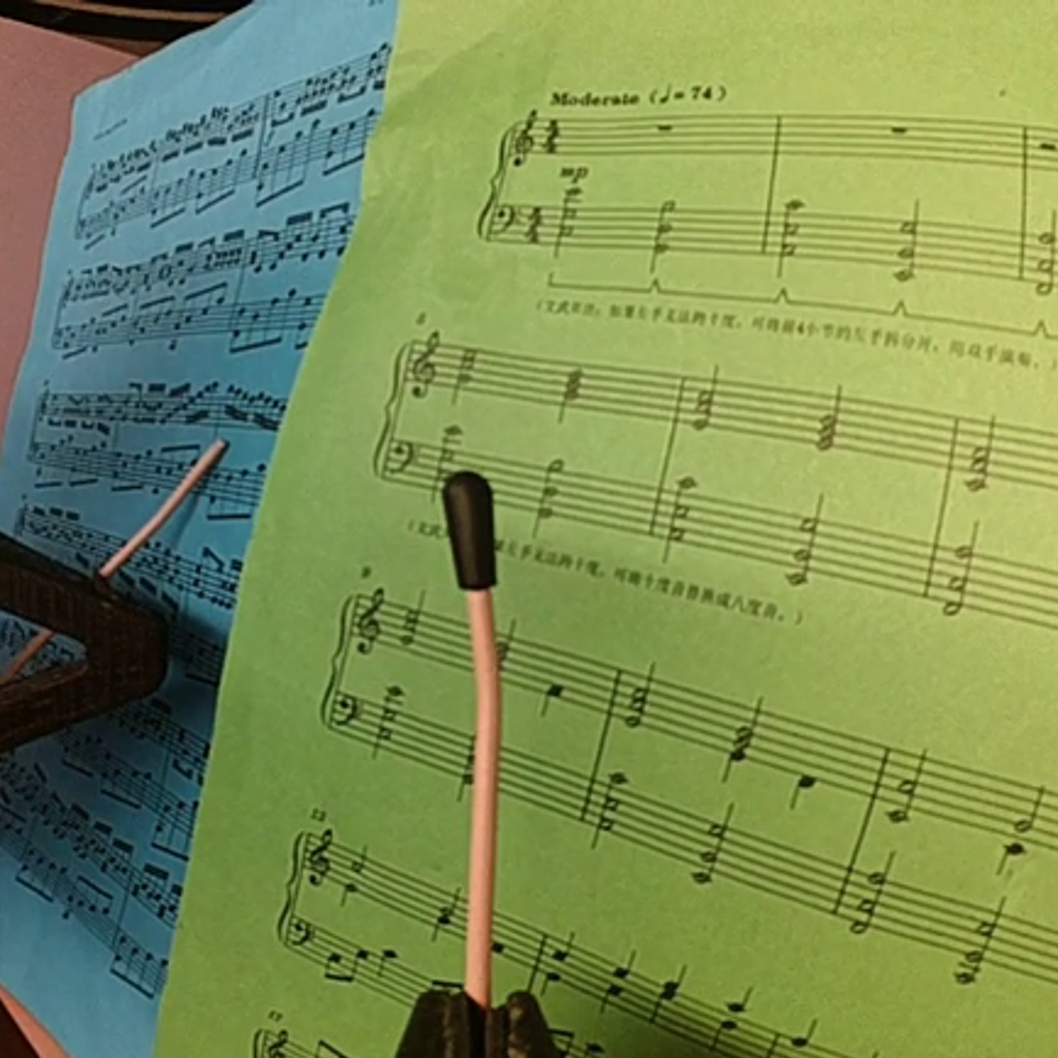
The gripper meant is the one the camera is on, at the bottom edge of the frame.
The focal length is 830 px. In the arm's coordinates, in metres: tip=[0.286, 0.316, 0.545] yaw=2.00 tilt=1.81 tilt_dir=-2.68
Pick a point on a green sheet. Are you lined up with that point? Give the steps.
Green sheet: pixel (814, 316)
Going straight down, the gripper lands at: (480, 1024)
Gap right in the picture ~ 0.036 m
Gap up in the picture ~ 0.023 m
Picture right, in the arm's axes = (cos(yaw), sin(yaw)) = (cos(2.00), sin(2.00)) = (-0.416, 0.909)
Picture up, in the arm's axes = (-sin(yaw), cos(yaw)) = (-0.909, -0.416)
Move = gap right * picture right + gap up * picture up = 0.036 * (-0.416, 0.909) + 0.023 * (-0.909, -0.416) = (-0.036, 0.023) m
New position = tip + move = (0.286, 0.316) + (-0.036, 0.023) = (0.250, 0.339) m
Distance to move = sqrt((-0.036)**2 + 0.023**2) = 0.043 m
Lined up (within 0.02 m)? 0.043 >= 0.02, so no
